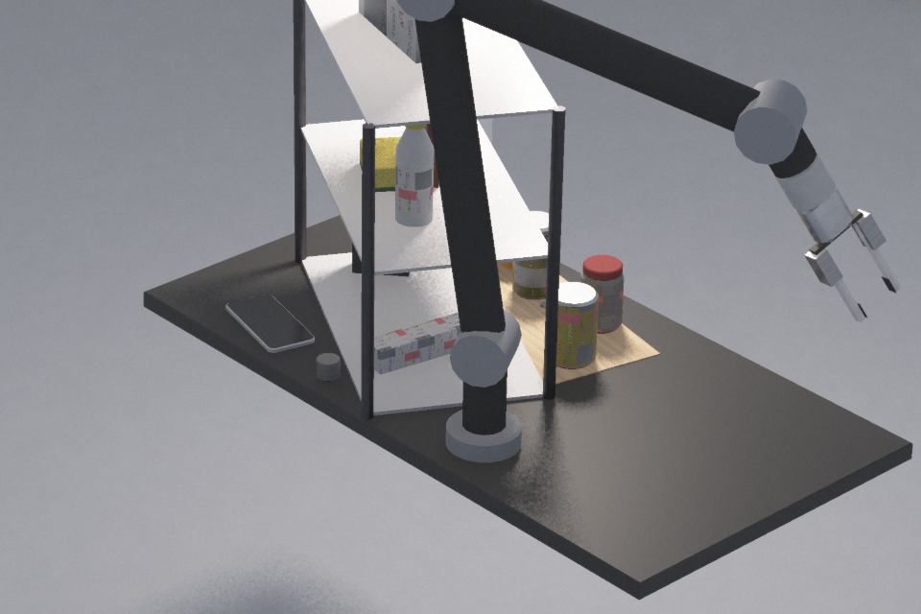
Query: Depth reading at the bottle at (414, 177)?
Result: 15.7 ft
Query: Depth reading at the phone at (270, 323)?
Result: 16.5 ft
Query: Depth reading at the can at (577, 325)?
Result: 16.1 ft
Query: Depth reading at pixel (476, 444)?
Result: 15.4 ft
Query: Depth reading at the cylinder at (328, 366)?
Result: 16.0 ft
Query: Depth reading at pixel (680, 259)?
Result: 22.5 ft
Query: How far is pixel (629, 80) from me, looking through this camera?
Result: 14.3 ft
